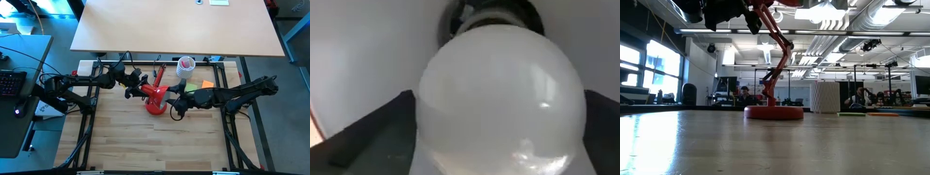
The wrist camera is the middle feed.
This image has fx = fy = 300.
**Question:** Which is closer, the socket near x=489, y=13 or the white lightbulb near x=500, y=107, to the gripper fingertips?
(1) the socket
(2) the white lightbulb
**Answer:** (2) the white lightbulb

